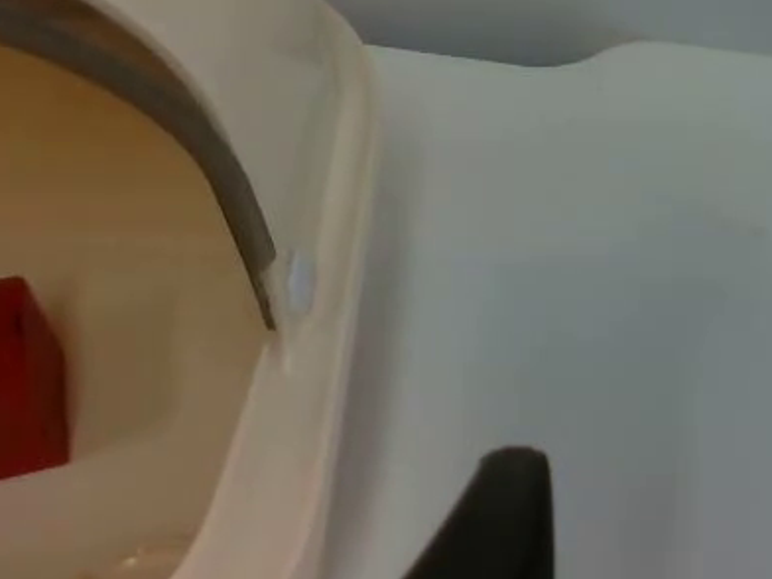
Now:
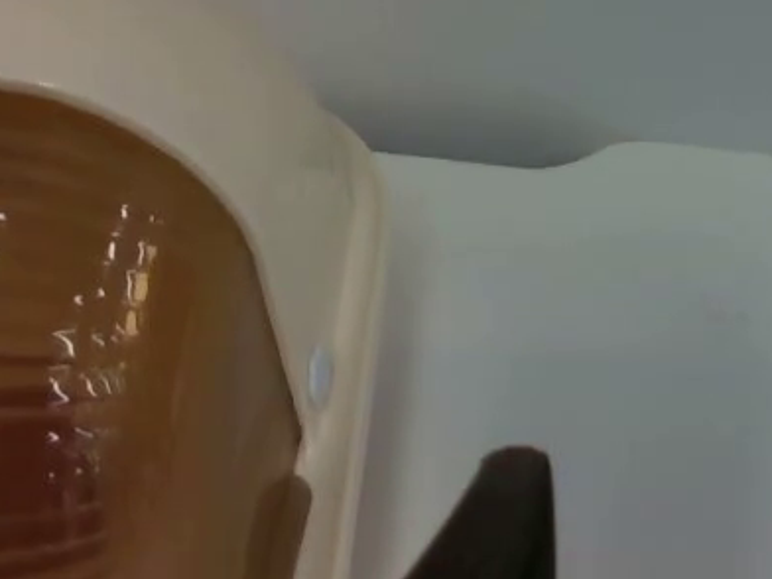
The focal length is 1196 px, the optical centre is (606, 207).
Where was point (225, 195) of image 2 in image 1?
[191, 81]
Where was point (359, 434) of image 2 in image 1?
[343, 347]
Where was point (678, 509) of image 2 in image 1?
[680, 428]
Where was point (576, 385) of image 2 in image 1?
[576, 296]
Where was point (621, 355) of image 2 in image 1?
[624, 267]
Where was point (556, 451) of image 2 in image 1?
[554, 366]
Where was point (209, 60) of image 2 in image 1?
out of view
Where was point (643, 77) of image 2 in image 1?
out of view
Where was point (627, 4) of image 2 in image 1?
out of view
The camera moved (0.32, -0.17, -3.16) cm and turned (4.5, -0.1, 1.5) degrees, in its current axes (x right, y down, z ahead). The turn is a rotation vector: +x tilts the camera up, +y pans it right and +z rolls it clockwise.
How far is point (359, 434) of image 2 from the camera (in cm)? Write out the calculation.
In image 1: (343, 347)
Lens distortion: small
With the camera's turn undone = (343, 347) rotated by (-4.5, 0.1, -1.5) degrees = (347, 450)
Shift in y = 450 - 434 = 16 px
Pixels from centre = 450 - 207 = 243 px
Depth = (focal length · move down - pixels from centre · move ahead) / shift = (1196 · (-0.17) - 243 · (-3.16)) / 16 = (-203.32 - (-767.88)) / 16 = 564.56 / 16 = 35.3 cm
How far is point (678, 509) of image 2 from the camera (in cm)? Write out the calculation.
In image 1: (680, 428)
Lens distortion: small
With the camera's turn undone = (680, 428) rotated by (-4.5, 0.1, -1.5) degrees = (691, 525)
Shift in y = 525 - 509 = 16 px
Pixels from centre = 525 - 207 = 318 px
Depth = (focal length · move down - pixels from centre · move ahead) / shift = (1196 · (-0.17) - 318 · (-3.16)) / 16 = (-203.32 - (-1004.88)) / 16 = 801.56 / 16 = 50.1 cm
